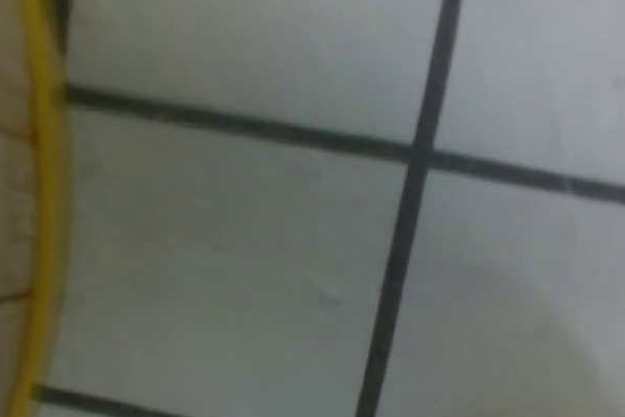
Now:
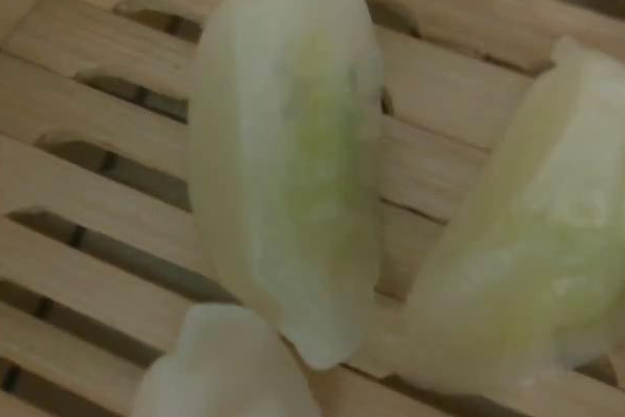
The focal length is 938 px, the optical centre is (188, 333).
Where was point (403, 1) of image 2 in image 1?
out of view
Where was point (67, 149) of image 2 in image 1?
out of view
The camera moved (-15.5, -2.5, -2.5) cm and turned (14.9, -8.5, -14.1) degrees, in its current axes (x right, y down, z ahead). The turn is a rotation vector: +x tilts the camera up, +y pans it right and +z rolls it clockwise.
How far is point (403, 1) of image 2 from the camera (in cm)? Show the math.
In image 1: out of view, so can't triangulate
Depth by eye ≈ 16.4 cm
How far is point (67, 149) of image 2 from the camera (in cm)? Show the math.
In image 1: out of view, so can't triangulate
Depth by eye ≈ 17.4 cm
